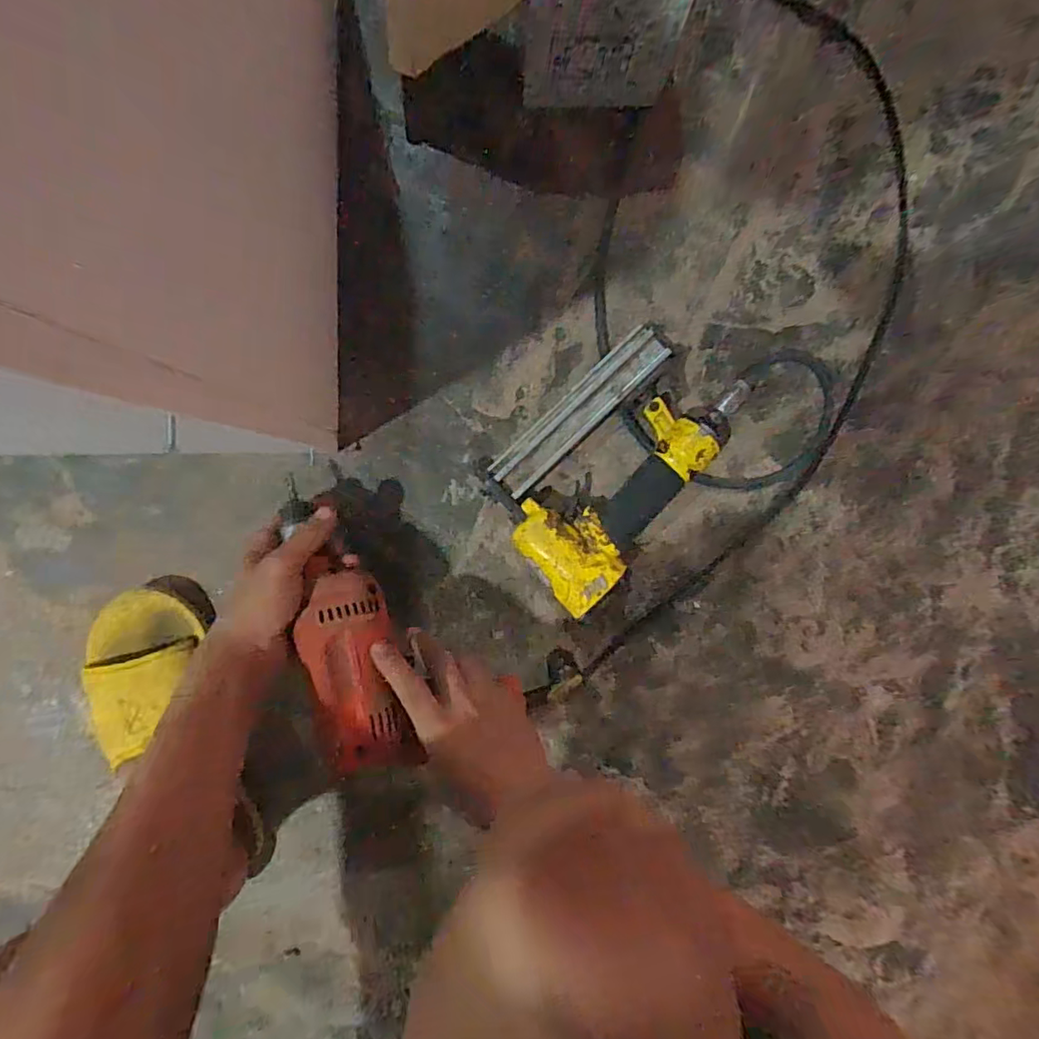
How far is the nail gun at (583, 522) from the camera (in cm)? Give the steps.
Edges: (544, 585), (748, 382)
Actual size ≈ 26.2 cm
Size in pixels = √((748 - 544)² + (585 - 382)²) = 288 px
Focal length ≈ 550 px
Distance = focal length × actual size / size in pixels = 550 × 26.2 / 288 = 50.0 cm
